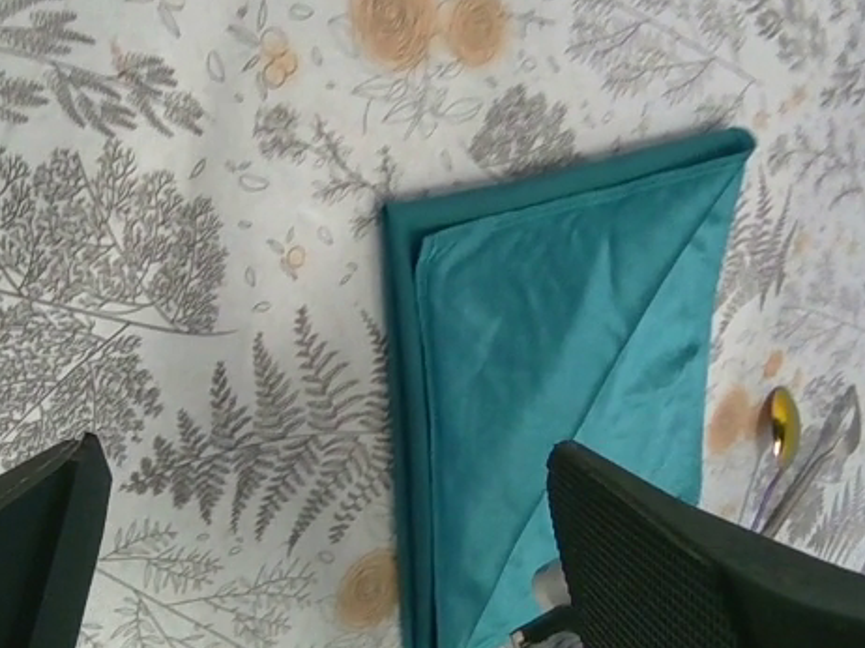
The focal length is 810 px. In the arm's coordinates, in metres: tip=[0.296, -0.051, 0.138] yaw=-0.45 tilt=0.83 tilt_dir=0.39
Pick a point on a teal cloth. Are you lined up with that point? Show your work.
Teal cloth: at (553, 272)
Going straight down, the gripper lands at: (82, 311)
Error right in the picture ≈ 0.211 m
Error up in the picture ≈ -0.010 m (measured in the arm's xy plane; from this camera angle, the point appears above the landing spot)
Picture right, in the arm's axes = (cos(yaw), sin(yaw)) = (cos(-0.45), sin(-0.45)) = (0.900, -0.435)
Picture up, in the arm's axes = (-sin(yaw), cos(yaw)) = (0.435, 0.900)
Move = error right × picture right + error up × picture up = 0.211 × (0.900, -0.435) + (-0.010) × (0.435, 0.900) = (0.186, -0.101) m
New position = tip + move = (0.296, -0.051) + (0.186, -0.101) = (0.482, -0.152) m
Length of the move = √(0.186² + (-0.101)²) = 0.212 m
Lined up (within 0.02 m)? 0.212 ≥ 0.02, so no
